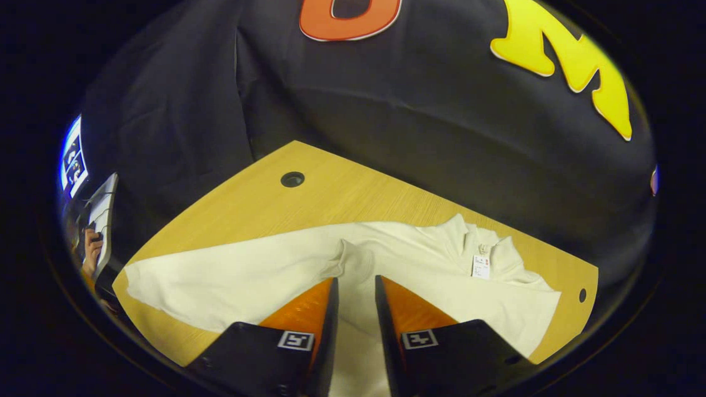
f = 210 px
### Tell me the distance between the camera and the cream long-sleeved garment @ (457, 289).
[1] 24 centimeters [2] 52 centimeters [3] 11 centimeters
[1]

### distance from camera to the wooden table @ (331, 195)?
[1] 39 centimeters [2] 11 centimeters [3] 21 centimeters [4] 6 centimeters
[1]

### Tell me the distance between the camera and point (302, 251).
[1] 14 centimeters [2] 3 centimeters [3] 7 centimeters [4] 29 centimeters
[4]

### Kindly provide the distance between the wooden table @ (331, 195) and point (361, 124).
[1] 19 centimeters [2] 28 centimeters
[1]

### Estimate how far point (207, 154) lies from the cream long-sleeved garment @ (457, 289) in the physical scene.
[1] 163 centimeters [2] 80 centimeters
[2]

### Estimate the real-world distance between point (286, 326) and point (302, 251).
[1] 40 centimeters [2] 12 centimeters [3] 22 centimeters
[3]

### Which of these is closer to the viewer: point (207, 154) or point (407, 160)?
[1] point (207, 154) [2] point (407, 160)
[2]

